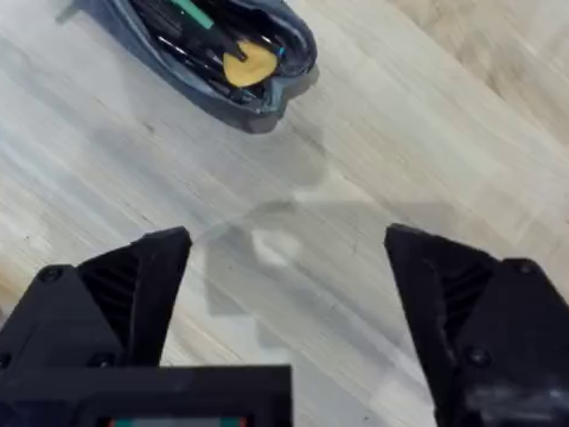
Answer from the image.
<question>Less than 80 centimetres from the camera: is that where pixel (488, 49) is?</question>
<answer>yep</answer>
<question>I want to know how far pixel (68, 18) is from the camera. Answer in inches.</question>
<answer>14.1 inches</answer>
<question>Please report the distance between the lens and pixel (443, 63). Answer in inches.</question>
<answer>14.5 inches</answer>
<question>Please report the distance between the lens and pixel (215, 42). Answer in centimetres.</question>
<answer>32.9 centimetres</answer>
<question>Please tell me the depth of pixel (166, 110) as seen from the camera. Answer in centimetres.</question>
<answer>36.4 centimetres</answer>
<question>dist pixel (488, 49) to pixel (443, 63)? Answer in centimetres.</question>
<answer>4.1 centimetres</answer>
